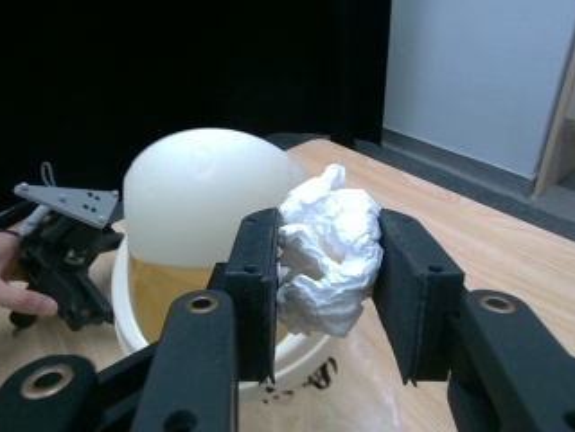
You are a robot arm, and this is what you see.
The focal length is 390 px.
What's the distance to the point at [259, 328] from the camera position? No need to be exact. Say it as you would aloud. three inches
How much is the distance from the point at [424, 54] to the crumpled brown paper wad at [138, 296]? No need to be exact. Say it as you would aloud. not in the image
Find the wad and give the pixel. [327, 245]
